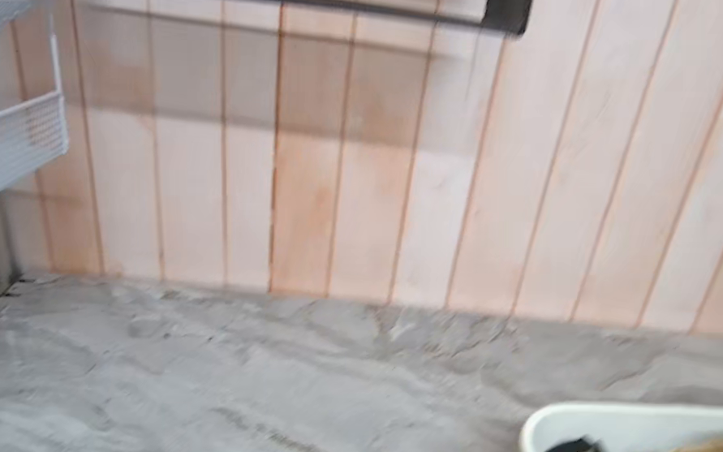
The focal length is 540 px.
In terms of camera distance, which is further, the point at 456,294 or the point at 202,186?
the point at 456,294

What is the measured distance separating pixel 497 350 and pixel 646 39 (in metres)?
0.293

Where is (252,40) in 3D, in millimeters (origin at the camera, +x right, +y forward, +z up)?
(-98, 509, 147)

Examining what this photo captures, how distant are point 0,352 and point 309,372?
250 mm

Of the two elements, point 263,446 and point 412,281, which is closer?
point 263,446

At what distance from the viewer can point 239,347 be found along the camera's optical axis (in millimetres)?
456

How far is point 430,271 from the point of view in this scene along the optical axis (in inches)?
23.00

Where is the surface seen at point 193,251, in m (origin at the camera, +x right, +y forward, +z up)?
(-0.174, 0.557, -0.027)

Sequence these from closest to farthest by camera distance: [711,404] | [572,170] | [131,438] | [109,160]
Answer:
[131,438] → [711,404] → [109,160] → [572,170]

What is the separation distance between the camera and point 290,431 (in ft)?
1.232

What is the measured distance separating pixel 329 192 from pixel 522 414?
26.6 cm

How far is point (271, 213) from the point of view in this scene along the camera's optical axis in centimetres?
55.3

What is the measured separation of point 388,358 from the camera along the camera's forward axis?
1.539 ft

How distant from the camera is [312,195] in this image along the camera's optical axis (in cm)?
55.2

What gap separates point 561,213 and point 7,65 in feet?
1.755

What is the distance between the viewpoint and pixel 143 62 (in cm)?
50.5

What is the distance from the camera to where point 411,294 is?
591 mm

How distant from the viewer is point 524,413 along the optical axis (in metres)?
0.425

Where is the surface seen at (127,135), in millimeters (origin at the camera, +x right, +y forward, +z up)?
(-220, 520, 75)

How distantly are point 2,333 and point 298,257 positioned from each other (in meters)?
0.275

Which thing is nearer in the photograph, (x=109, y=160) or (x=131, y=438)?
(x=131, y=438)

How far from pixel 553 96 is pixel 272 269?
0.313 metres

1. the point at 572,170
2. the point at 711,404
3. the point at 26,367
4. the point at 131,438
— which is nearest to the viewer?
the point at 131,438
